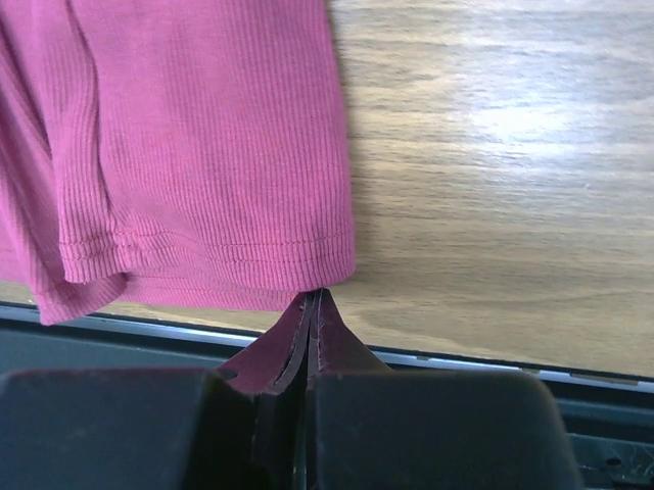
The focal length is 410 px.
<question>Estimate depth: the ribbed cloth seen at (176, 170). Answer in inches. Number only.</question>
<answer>5.5</answer>
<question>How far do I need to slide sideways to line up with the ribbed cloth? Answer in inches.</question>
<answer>1.9 to the left</answer>
